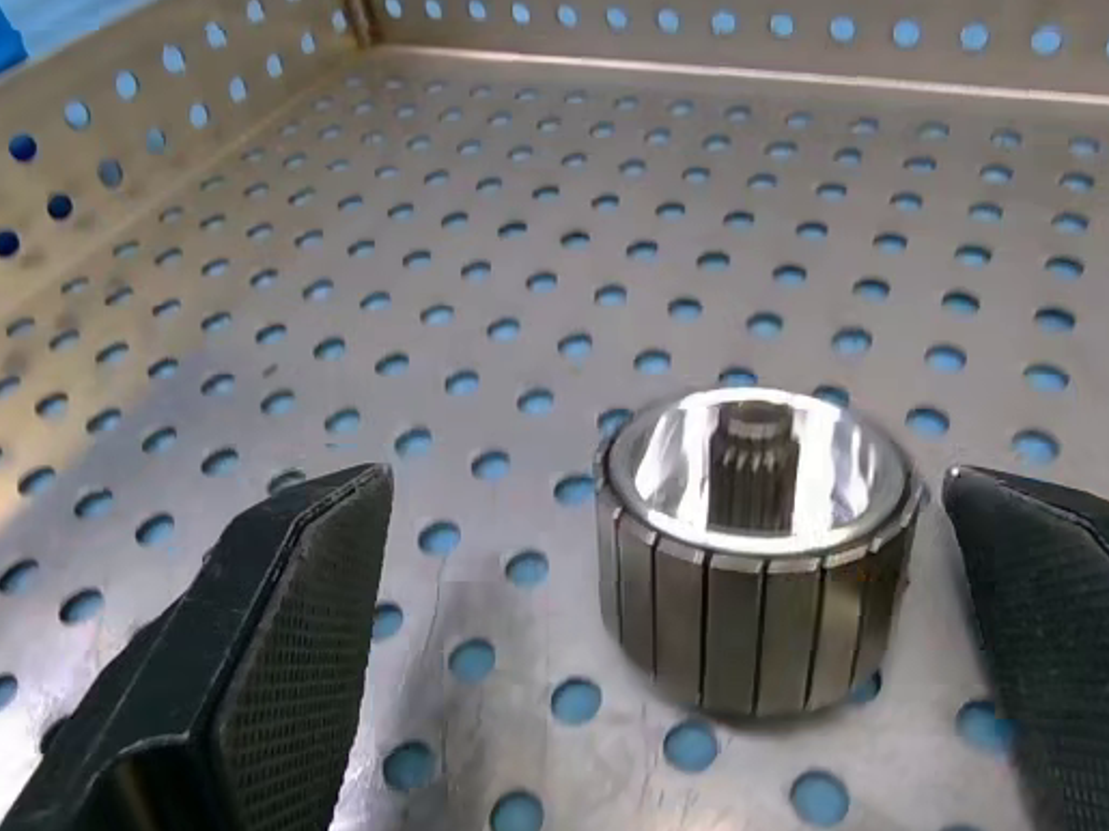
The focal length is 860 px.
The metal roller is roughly 0.033 metres across.
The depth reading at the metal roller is 0.086 metres.
